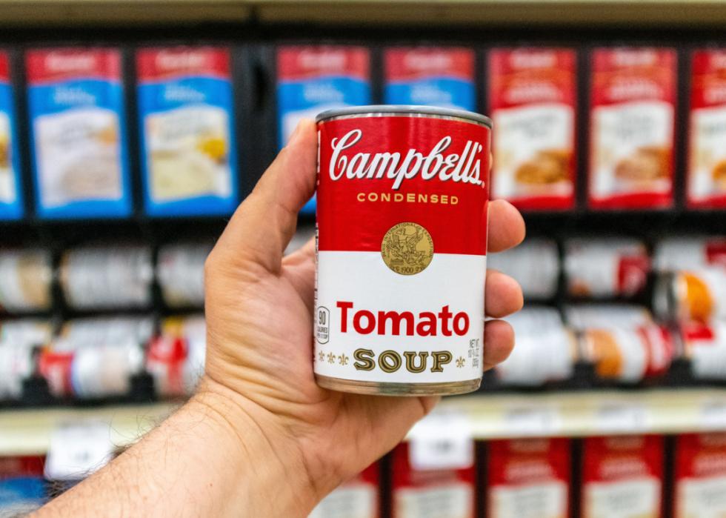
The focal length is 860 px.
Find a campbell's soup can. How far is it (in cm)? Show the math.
Position in the image: (400, 248)
Edges: (398, 393), (404, 106)
Apparent size = sqrt((404 - 398)^2 + (393 - 106)^2) = 287 px
Real size: about 11.0 cm
Depth = focal length * real size / apparent size = 860 * 11.0 / 287 = 33.0 cm
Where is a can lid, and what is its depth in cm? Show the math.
Position in the image: (404, 112)
Edges: (318, 113), (491, 121)
Apparent size = sqrt((491 - 318)^2 + (121 - 113)^2) = 173 px
Real size: about 6.7 cm
Depth = focal length * real size / apparent size = 860 * 6.7 / 173 = 33.3 cm
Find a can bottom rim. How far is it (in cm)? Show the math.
Position in the image: (398, 387)
Edges: (318, 384), (476, 389)
Apparent size = sqrt((476 - 318)^2 + (389 - 384)^2) = 158 px
Real size: about 6.0 cm
Depth = focal length * real size / apparent size = 860 * 6.0 / 158 = 32.7 cm
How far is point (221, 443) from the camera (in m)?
0.356
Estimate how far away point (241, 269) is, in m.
0.375
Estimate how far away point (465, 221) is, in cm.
33.7
